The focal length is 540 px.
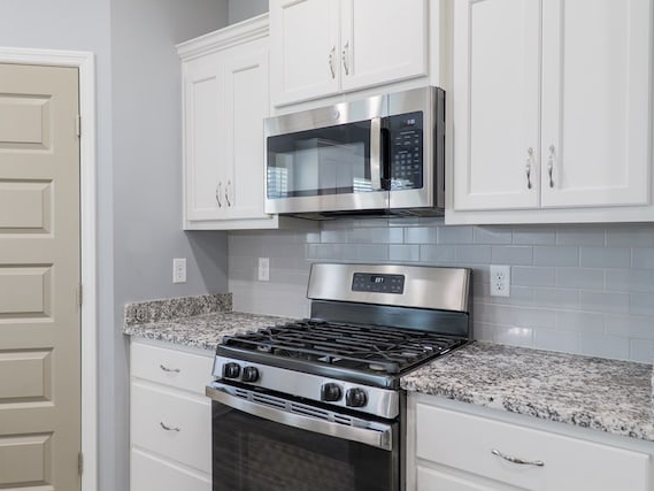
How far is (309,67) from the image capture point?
2.08m

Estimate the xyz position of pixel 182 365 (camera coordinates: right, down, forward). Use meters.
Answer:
(-0.60, 0.50, 2.25)

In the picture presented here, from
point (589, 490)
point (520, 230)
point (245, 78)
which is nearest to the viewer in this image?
point (589, 490)

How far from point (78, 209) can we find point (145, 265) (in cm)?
38

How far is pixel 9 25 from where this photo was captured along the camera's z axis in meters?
2.31

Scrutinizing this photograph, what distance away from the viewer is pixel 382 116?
1.88m

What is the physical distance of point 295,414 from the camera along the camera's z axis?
1.71 m

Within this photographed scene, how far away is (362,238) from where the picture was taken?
239 cm

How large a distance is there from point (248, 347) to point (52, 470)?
1233 millimetres

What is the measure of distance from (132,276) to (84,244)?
252 millimetres

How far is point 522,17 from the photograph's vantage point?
1624mm

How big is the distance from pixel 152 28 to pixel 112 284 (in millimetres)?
1218

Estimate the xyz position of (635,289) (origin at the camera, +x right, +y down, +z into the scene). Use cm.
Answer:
(99, 14, 173)

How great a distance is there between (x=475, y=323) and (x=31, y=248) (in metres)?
1.89

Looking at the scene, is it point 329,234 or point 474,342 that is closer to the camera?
point 474,342

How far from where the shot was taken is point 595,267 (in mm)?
1802

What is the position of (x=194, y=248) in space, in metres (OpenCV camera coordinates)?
(-0.67, 0.02, 2.75)

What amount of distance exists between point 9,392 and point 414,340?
5.79ft

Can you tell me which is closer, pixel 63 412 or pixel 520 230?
pixel 520 230

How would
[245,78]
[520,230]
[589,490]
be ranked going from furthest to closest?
[245,78] → [520,230] → [589,490]

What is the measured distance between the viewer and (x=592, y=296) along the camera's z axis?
1.81 metres

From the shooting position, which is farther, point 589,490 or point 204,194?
point 204,194

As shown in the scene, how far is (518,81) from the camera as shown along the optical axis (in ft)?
5.36
